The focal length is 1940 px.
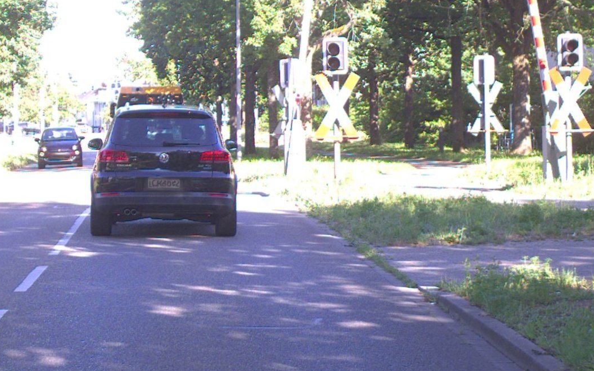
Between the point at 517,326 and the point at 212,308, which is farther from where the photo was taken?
the point at 212,308

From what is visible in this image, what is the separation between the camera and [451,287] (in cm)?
1704

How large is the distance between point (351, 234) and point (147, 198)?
312 centimetres

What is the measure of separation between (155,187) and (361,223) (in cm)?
340

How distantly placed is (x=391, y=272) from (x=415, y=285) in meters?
1.48

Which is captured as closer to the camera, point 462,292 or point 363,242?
point 462,292

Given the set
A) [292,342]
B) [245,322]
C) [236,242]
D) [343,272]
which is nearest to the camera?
[292,342]

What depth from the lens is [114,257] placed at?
20866 mm

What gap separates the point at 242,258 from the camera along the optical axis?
20.9 metres

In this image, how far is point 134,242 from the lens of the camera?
23.0m

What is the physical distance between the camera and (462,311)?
15173mm

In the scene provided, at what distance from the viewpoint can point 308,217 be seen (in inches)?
1112

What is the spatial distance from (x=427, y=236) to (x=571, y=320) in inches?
364

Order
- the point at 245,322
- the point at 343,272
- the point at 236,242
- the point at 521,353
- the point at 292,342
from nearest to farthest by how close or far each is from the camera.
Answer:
the point at 521,353, the point at 292,342, the point at 245,322, the point at 343,272, the point at 236,242

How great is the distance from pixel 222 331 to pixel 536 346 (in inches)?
99.1

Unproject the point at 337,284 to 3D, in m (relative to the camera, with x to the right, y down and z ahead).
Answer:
(0.37, 0.90, 17.80)

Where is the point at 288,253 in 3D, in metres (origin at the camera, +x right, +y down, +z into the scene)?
(-0.10, 0.74, 21.41)

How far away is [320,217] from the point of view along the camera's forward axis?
28.2 m

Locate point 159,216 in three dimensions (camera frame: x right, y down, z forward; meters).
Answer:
(-1.66, 0.38, 23.45)

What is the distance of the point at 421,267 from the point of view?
64.1 ft

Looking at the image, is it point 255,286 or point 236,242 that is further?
point 236,242

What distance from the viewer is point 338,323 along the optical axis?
14.6 m

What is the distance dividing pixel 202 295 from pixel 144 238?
7.21 m
